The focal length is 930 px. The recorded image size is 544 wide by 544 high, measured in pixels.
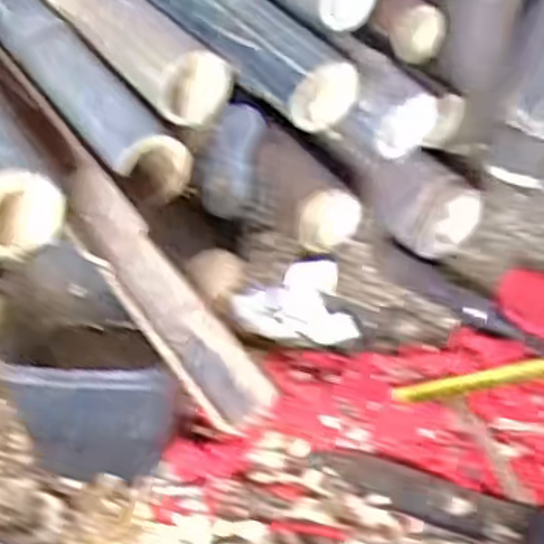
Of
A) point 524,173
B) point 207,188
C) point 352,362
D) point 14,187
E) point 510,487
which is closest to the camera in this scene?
point 14,187

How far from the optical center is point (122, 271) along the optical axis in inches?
22.42

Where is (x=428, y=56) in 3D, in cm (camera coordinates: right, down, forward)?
(13.8, -19.0, 81.2)

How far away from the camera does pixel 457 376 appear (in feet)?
2.153

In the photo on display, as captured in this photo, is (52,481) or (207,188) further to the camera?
(207,188)

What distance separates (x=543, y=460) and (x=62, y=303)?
33.5 centimetres

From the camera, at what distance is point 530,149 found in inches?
33.29

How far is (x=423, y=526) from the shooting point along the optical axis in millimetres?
584

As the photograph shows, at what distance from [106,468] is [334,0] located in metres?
0.362

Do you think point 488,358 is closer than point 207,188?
Yes

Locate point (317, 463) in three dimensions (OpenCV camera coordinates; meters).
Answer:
(0.030, 0.126, 0.615)

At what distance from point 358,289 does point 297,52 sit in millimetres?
213

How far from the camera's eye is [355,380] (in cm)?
64.9

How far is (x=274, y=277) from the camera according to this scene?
2.514 feet

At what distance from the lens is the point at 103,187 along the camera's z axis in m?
0.605

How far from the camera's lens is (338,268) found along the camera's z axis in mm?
750

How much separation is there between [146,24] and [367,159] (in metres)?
0.205

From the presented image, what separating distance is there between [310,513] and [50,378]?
0.189 meters

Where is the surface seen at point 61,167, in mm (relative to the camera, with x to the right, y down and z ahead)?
(-143, -71, 626)

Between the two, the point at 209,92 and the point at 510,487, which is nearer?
the point at 510,487

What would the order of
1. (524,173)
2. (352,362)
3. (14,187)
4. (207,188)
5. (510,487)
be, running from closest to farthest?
(14,187), (510,487), (352,362), (207,188), (524,173)

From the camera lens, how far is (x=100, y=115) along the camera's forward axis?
0.656 meters

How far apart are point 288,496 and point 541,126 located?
39.9 cm
